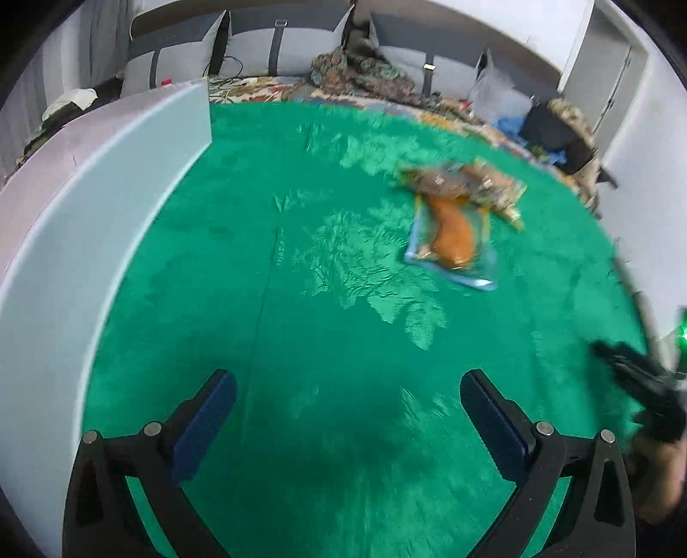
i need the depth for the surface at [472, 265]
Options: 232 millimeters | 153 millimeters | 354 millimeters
232 millimeters
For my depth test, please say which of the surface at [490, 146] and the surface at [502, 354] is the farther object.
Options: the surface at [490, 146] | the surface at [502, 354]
the surface at [490, 146]
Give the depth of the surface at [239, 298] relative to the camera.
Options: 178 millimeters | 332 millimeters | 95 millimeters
178 millimeters
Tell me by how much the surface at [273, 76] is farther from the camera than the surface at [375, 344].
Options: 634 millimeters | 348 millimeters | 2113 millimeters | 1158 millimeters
634 millimeters
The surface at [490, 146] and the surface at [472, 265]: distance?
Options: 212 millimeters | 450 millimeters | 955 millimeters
450 millimeters
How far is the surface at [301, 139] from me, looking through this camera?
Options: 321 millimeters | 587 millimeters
321 millimeters
